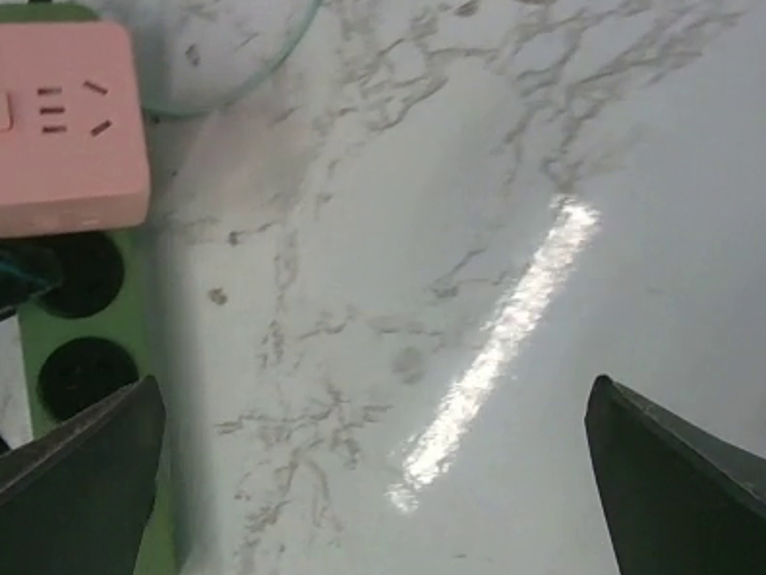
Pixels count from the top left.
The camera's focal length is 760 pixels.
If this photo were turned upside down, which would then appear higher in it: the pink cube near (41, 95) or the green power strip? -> the green power strip
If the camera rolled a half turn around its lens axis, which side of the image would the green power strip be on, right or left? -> right
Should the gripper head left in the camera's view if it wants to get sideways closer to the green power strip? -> yes
